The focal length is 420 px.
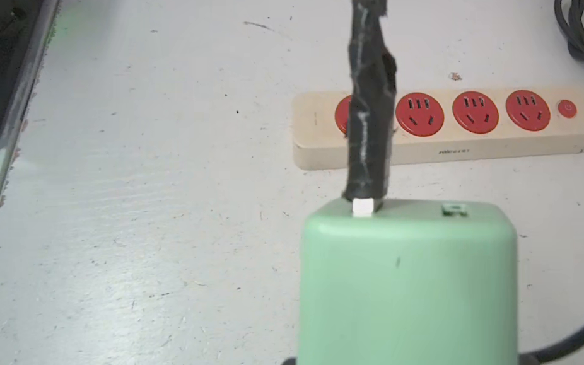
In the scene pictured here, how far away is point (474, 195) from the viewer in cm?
30.5

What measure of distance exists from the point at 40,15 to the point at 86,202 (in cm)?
16.6

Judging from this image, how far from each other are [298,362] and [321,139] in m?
0.22

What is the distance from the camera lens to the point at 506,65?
0.36 meters

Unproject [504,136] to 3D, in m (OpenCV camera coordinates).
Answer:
(0.163, -0.032, 0.299)

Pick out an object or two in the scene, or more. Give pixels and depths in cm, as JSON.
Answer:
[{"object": "mint-green charger cube", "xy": [407, 310], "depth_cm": 7.2}]

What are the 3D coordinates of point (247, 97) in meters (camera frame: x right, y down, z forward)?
(-0.031, -0.063, 0.335)

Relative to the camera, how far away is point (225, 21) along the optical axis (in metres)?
0.37

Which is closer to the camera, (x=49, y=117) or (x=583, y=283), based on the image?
(x=583, y=283)

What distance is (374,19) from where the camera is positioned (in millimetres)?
78

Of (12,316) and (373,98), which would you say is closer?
(373,98)

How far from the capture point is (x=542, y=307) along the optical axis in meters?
0.27

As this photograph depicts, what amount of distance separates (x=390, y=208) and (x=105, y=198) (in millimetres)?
258

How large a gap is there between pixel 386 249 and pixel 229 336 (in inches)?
8.36

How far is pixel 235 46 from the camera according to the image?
0.36m

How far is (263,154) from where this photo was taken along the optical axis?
31.5cm

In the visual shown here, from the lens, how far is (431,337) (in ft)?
0.23

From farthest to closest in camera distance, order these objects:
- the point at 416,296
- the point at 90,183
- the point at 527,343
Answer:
1. the point at 90,183
2. the point at 527,343
3. the point at 416,296
